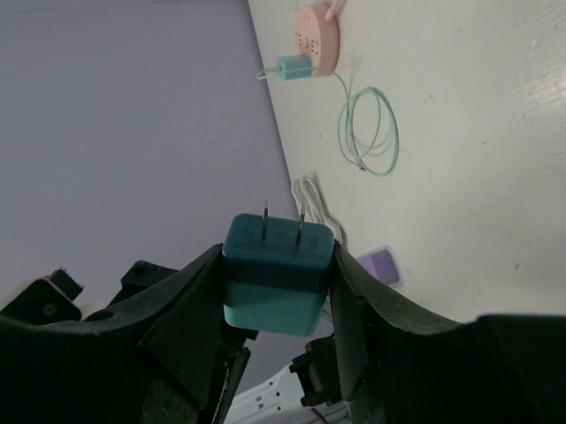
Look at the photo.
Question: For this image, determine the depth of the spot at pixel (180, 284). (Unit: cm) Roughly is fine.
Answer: Around 10 cm

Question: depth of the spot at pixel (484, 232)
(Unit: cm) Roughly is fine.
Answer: Around 32 cm

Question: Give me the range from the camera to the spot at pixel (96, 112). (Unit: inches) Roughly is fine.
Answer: Around 28 in

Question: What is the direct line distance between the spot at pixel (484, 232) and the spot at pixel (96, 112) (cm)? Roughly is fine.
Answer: Around 74 cm

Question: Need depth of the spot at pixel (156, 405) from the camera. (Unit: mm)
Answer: Around 73 mm

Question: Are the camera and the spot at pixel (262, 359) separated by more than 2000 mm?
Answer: No

